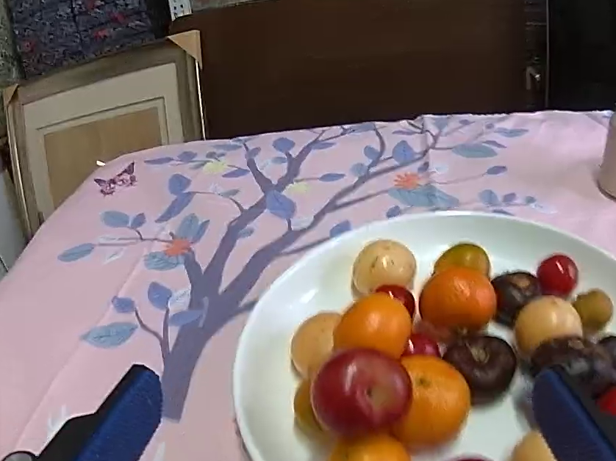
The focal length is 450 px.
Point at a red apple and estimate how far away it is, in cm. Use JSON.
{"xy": [359, 388], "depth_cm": 16.8}
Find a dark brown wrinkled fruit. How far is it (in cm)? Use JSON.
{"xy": [485, 358], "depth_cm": 22.8}
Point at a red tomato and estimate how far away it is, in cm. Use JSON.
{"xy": [555, 272], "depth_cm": 27.3}
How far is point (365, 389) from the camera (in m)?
0.168
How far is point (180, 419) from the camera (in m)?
0.239
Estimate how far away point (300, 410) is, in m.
0.207
